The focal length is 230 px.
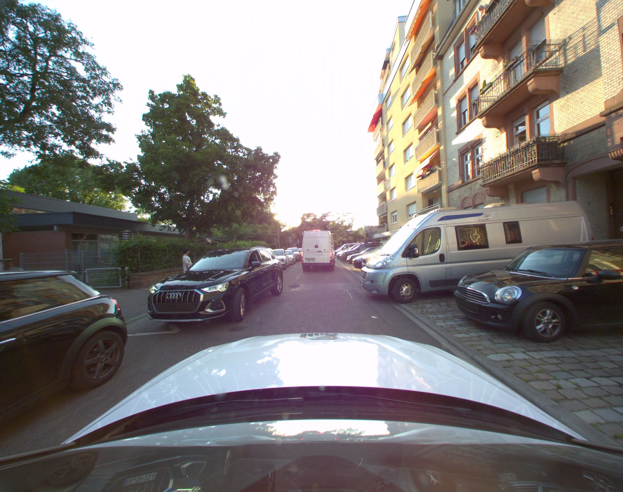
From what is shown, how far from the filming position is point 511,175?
9.67 meters

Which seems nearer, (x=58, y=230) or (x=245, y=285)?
(x=245, y=285)

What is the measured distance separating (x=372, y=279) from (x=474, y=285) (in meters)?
2.56

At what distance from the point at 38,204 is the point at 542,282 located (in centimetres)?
2776

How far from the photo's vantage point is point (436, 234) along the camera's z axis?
6.59m

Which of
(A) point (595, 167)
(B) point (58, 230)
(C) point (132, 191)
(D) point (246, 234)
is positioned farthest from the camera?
(D) point (246, 234)

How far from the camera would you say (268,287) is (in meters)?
6.60

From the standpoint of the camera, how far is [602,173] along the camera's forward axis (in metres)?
8.30

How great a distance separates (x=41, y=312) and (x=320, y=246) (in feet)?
40.8

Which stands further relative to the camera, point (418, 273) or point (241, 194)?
point (241, 194)

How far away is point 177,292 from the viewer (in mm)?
4319

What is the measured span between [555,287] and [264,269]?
5.75 m

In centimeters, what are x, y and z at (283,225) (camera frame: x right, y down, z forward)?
(-994, -579, 7197)

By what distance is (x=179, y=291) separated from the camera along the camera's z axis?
4340mm

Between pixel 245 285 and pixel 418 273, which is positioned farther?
pixel 418 273

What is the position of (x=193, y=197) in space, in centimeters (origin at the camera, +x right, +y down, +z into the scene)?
(-707, -269, 1350)

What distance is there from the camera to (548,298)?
12.0 feet

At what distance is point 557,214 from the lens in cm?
623

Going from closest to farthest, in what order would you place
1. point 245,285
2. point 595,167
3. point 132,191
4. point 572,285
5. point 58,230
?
1. point 572,285
2. point 245,285
3. point 595,167
4. point 58,230
5. point 132,191

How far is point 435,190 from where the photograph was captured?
59.4ft

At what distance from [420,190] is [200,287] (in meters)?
19.2

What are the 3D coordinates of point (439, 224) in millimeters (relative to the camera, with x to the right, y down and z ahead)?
(3335, -528, 6276)

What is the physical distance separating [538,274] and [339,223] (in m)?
63.0
